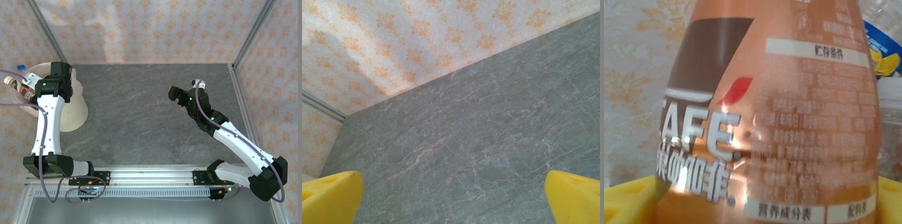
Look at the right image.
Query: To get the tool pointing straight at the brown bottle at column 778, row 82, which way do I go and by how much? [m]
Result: right by 0.004, up by 0.045
